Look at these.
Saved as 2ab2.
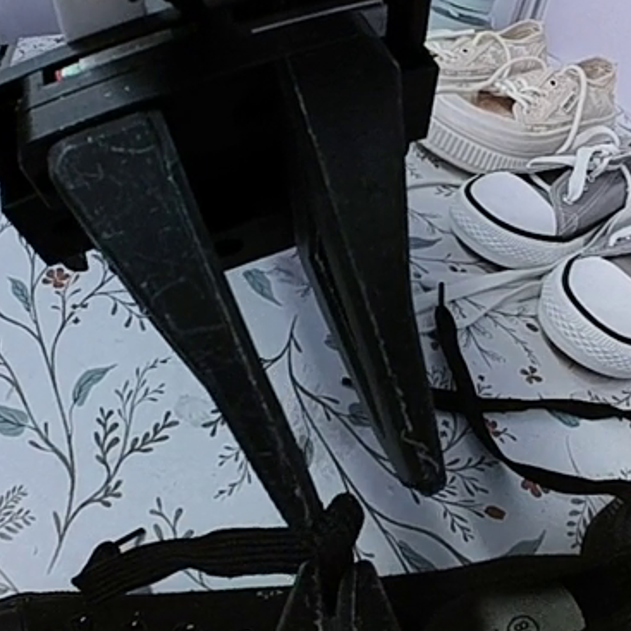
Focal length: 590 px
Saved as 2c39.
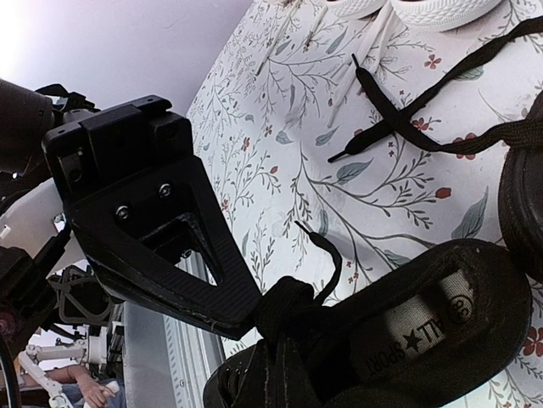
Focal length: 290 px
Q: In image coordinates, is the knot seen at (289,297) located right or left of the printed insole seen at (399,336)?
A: Left
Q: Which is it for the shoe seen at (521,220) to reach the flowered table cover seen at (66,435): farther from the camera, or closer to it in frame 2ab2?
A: Closer
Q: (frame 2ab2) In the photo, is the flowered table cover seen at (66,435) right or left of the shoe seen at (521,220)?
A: Left
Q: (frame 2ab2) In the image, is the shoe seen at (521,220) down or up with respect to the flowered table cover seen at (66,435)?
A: Up
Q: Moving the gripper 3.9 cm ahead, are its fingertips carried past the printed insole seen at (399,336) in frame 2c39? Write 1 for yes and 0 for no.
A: 1
